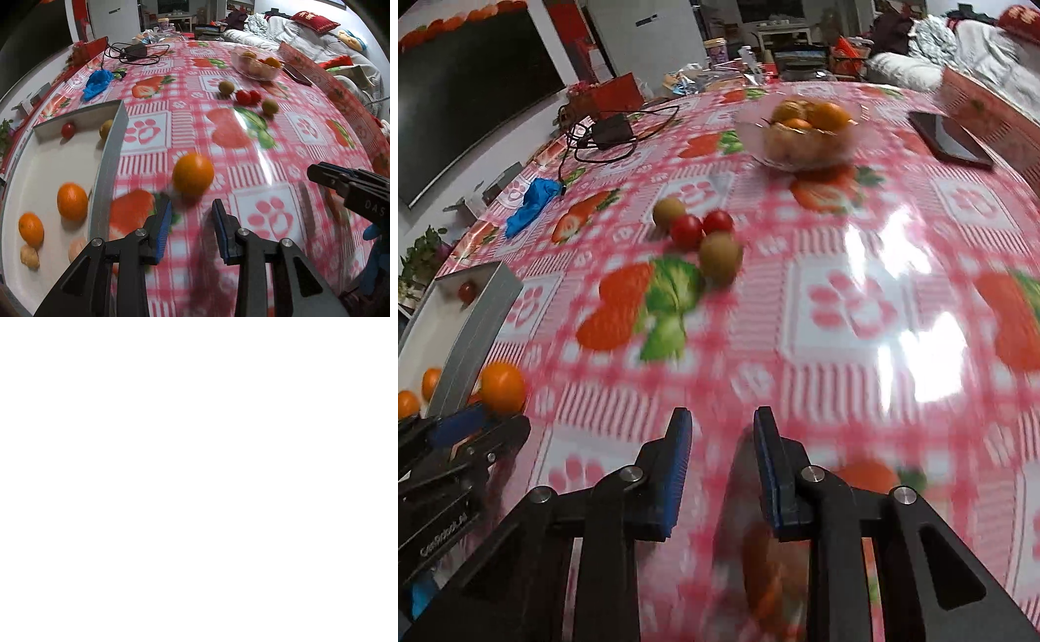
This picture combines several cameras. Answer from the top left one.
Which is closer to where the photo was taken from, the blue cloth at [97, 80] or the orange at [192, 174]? The orange.
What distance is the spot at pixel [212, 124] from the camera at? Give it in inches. 7.1 in.
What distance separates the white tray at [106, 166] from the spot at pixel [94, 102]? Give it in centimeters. 19.6 cm.
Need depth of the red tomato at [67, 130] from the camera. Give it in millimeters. 162 mm.
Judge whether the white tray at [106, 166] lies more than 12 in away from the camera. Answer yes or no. No.
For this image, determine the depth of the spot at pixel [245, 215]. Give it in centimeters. 12.2 cm.
